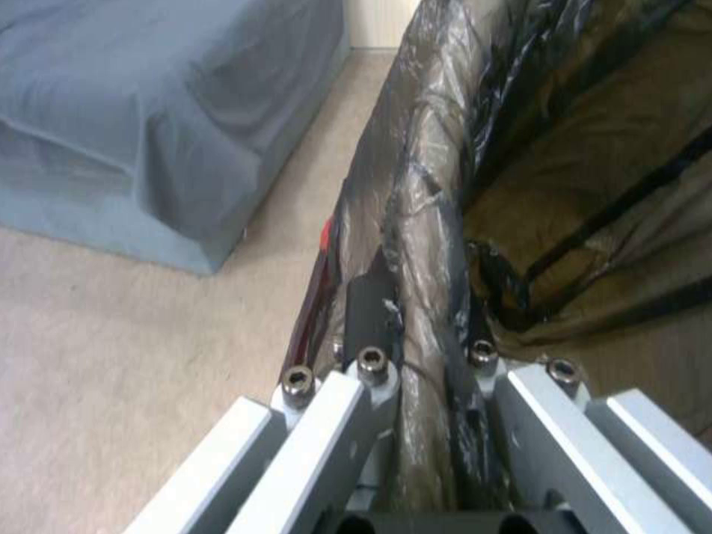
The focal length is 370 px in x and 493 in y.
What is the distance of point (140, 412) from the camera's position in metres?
0.548

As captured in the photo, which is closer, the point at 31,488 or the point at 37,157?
the point at 31,488

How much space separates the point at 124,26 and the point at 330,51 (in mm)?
462

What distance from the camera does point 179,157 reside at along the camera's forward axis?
511mm

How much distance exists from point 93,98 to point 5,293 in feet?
1.622

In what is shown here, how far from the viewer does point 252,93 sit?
2.076 feet

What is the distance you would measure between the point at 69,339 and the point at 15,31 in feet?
1.417

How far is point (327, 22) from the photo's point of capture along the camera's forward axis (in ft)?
2.905

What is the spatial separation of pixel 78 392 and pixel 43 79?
1.174ft

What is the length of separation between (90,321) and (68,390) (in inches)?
4.41

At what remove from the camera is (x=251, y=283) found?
2.197ft

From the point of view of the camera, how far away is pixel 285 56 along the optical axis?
71.8 centimetres

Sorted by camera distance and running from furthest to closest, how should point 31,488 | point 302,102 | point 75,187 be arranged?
point 302,102, point 75,187, point 31,488

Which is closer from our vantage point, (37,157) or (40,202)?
(37,157)

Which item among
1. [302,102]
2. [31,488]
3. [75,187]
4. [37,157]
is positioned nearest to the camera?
[31,488]

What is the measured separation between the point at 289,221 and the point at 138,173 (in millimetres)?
307

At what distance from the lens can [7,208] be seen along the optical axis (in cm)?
81.5

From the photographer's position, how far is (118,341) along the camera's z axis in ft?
2.081

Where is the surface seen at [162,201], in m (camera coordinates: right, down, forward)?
(-0.274, -0.070, 0.520)

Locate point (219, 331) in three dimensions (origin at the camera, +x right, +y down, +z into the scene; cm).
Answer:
(-22.8, 8.2, 61.5)

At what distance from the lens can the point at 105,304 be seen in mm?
692

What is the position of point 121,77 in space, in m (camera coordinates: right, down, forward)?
(-0.313, -0.190, 0.488)
